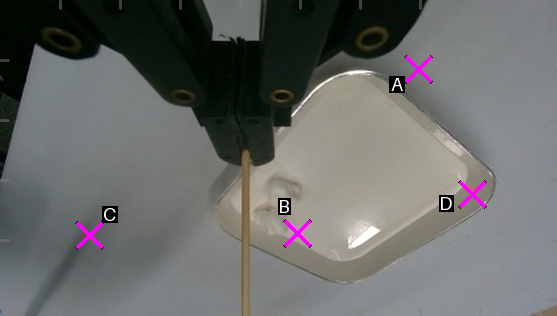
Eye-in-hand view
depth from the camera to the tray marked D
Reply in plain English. The camera is 19.9 centimeters from the tray marked D.
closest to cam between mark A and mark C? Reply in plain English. The closer one is mark A.
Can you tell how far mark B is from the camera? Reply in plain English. Approximately 23.6 centimeters.
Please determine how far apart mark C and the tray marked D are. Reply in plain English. Somewhere around 30.2 centimeters.
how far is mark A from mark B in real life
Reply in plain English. 15.0 centimeters or so.
